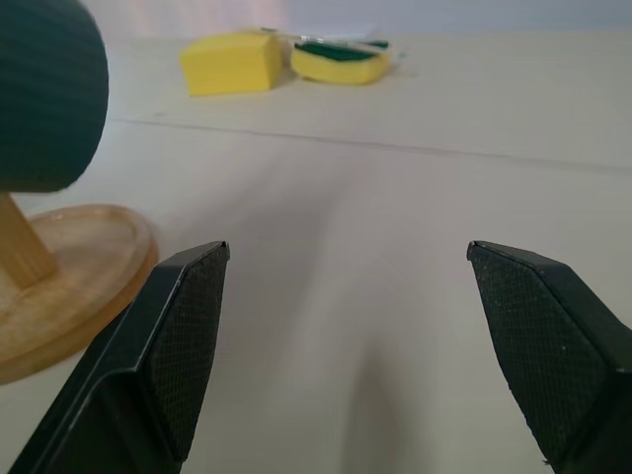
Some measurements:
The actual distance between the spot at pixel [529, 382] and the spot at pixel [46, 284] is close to 230 millimetres.
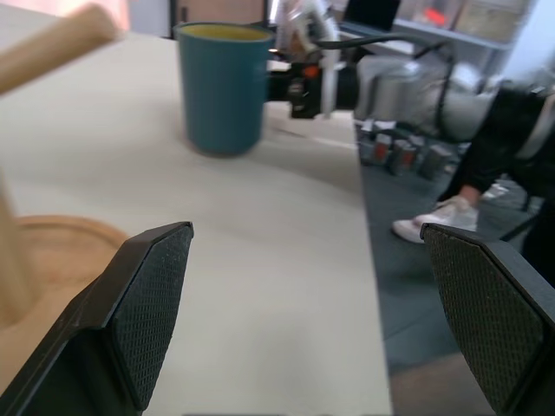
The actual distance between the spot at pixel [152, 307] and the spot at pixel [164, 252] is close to 14 millimetres.
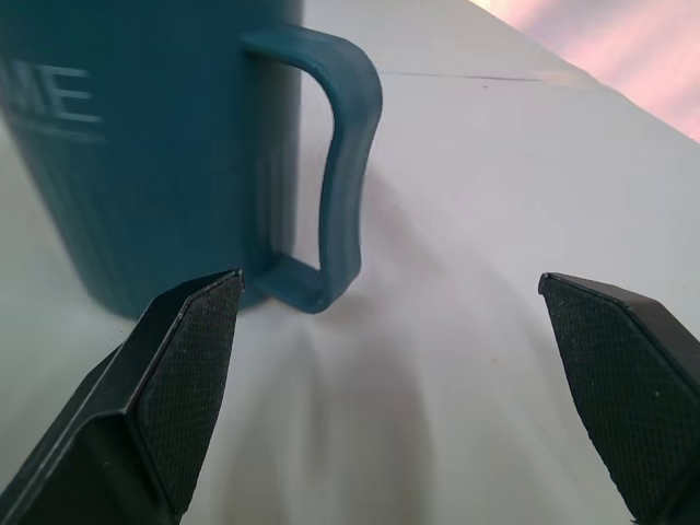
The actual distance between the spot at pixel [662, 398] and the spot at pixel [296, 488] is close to 84 millimetres.
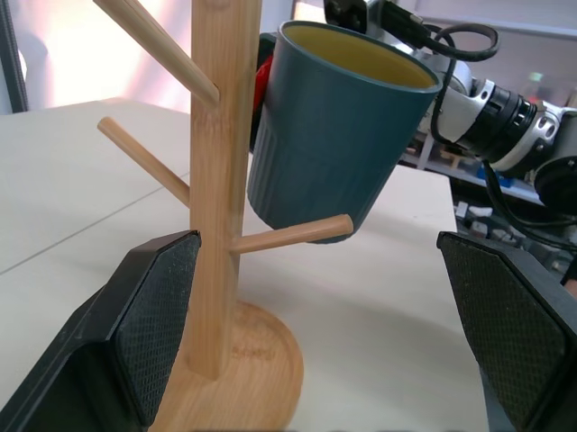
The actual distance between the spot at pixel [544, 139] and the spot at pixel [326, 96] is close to 241 millimetres.
